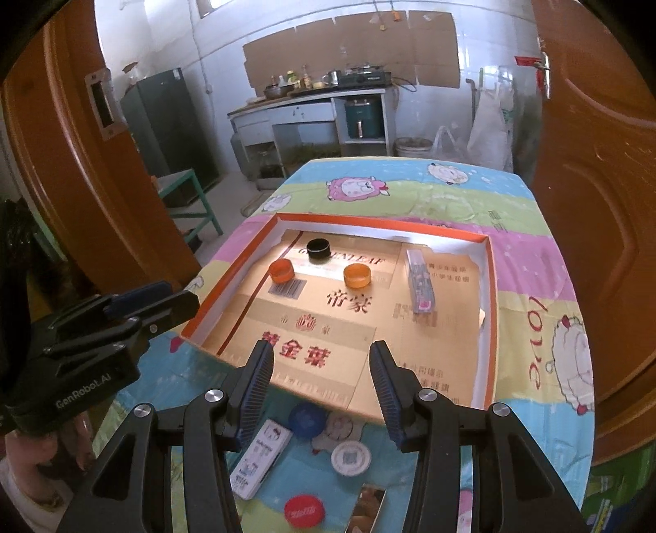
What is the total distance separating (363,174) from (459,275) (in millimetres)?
329

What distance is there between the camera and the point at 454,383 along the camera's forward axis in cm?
18.6

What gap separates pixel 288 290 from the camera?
29.1cm

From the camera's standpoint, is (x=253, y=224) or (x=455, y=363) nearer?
(x=455, y=363)

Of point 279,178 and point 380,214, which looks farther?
point 279,178

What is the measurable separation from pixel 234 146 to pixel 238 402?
2453 mm

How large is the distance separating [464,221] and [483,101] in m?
1.320

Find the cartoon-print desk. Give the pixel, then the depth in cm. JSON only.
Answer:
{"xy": [533, 254], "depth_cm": 26.1}

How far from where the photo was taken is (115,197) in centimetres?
21.5

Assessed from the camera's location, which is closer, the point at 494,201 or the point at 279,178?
the point at 494,201

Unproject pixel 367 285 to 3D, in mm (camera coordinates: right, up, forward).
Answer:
(48, -5, 275)

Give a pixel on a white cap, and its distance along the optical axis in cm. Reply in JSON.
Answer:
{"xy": [351, 458], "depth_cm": 15.5}

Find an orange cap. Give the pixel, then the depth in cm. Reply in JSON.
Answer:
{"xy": [281, 270], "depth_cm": 29.9}

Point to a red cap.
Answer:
(304, 510)

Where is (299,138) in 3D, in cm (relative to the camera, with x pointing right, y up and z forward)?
(-19.9, 118.5, 186.1)

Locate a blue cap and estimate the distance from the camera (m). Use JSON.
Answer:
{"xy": [308, 417], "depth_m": 0.183}

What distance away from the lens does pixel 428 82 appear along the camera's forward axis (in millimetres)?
1315

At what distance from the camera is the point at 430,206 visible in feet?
1.211

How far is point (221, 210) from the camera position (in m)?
2.011

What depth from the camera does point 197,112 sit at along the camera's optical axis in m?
2.053

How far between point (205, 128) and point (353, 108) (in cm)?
180.3

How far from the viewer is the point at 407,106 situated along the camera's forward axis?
4.868ft

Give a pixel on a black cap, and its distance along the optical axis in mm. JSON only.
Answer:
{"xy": [319, 249], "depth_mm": 328}
